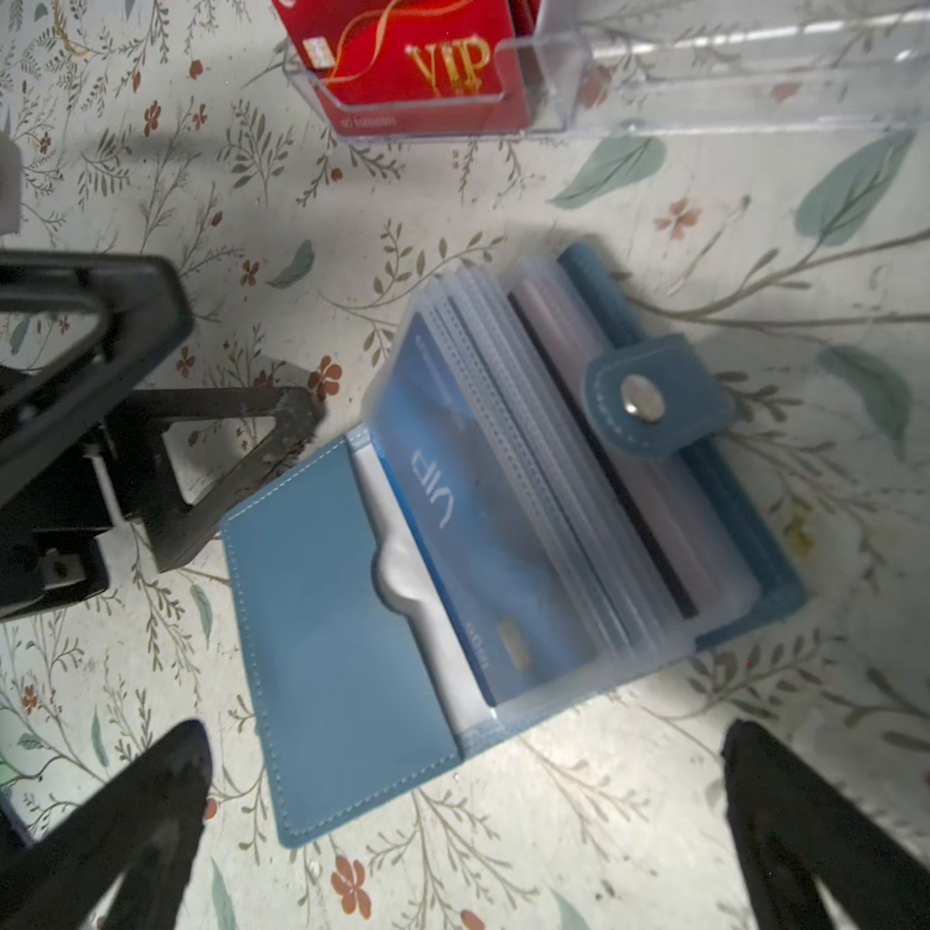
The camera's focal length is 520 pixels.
Between the blue-grey card holder near (349, 718) and the blue credit card, the one that lies farther from the camera is the blue-grey card holder.
At its longest, the blue credit card measures roughly 3.4 inches.
